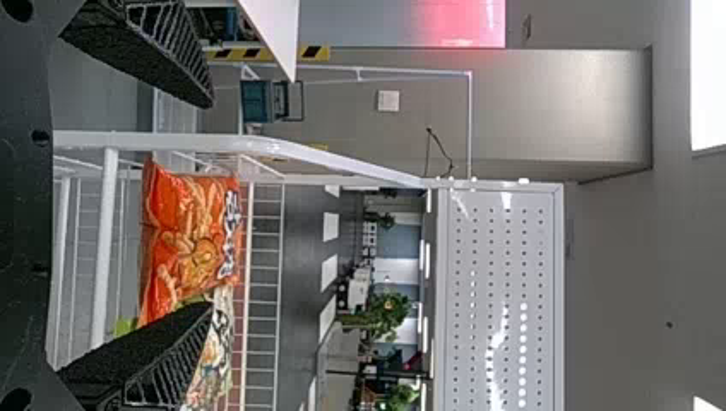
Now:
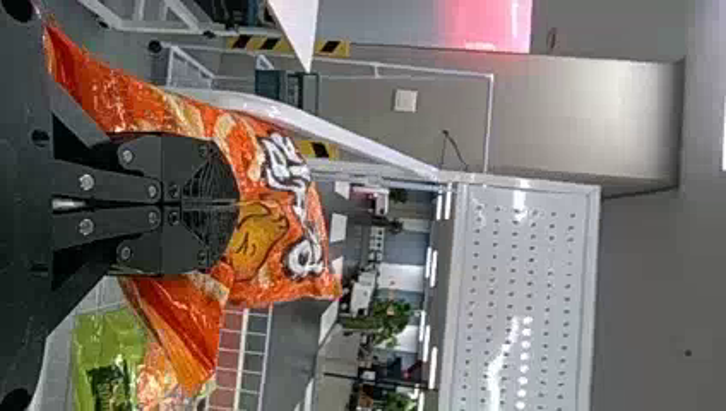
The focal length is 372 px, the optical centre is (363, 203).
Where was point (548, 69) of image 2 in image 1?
[525, 62]
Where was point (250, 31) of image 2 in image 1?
[234, 45]
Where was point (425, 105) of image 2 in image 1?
[408, 104]
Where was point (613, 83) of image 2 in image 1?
[587, 73]
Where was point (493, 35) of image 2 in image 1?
[470, 30]
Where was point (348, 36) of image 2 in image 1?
[328, 41]
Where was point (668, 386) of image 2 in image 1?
[653, 358]
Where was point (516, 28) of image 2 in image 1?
[491, 21]
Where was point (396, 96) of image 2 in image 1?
[379, 98]
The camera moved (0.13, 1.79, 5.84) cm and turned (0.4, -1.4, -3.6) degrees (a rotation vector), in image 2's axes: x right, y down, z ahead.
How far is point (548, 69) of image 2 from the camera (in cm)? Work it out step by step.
Match in image 1: (525, 62)
Lens distortion: small
Without the rotation = (525, 62) rotated by (-0.4, 1.4, 3.6) degrees = (544, 74)
Shift in y = 74 − 69 = 5 px, too small to triangulate
Estimated depth ≈ 217.0 cm
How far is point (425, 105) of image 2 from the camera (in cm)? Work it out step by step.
Match in image 1: (408, 104)
Lens distortion: small
Without the rotation = (408, 104) rotated by (-0.4, 1.4, 3.6) degrees = (423, 110)
Shift in y = 110 − 105 = 5 px, too small to triangulate
Estimated depth ≈ 218.9 cm
